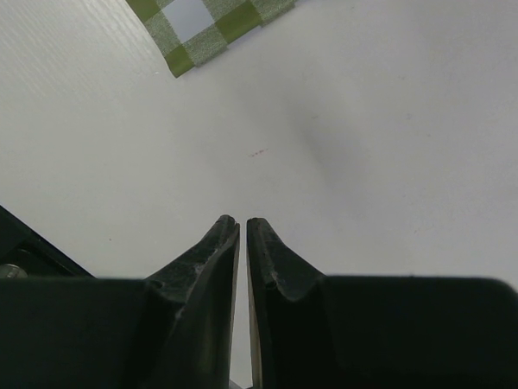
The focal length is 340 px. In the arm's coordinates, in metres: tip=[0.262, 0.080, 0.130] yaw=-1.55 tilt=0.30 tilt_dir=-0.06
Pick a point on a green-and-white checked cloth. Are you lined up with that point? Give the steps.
Green-and-white checked cloth: at (194, 15)
Spot straight below the gripper: (240, 116)
Error right in the picture ≈ -0.028 m
Error up in the picture ≈ 0.069 m
Picture right, in the arm's axes = (cos(yaw), sin(yaw)) = (cos(-1.55), sin(-1.55)) = (0.021, -1.000)
Picture up, in the arm's axes = (-sin(yaw), cos(yaw)) = (1.000, 0.021)
Move = error right × picture right + error up × picture up = -0.028 × (0.021, -1.000) + 0.069 × (1.000, 0.021) = (0.068, 0.029) m
Goal = tip + move = (0.262, 0.080) + (0.068, 0.029) = (0.330, 0.109) m
Distance to move = √(0.068² + 0.029²) = 0.074 m
Lined up (within 0.02 m)? 0.074 ≥ 0.02, so no
